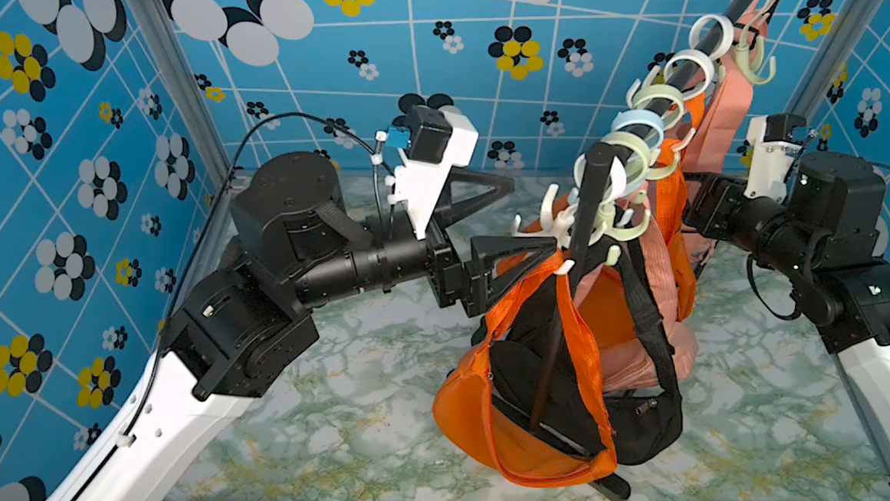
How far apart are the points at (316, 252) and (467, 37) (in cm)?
73.6
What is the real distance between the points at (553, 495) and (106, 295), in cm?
74.2
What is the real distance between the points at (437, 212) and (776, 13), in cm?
69.3
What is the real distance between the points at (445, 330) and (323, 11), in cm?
59.5
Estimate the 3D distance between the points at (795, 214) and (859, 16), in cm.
65.1
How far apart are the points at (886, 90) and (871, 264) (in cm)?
58.0
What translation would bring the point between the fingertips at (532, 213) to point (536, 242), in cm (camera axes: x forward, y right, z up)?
-4.9, -0.3, -2.3
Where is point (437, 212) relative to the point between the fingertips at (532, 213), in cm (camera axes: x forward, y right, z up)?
-3.6, -8.0, 0.0
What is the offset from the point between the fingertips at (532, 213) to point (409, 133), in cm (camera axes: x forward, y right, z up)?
-8.6, -9.7, 5.4
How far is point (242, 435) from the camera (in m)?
0.879
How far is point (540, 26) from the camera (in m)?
1.015
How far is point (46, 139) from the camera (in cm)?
75.2
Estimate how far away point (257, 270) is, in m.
0.416
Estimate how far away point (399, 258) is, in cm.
43.2
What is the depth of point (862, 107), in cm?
97.1
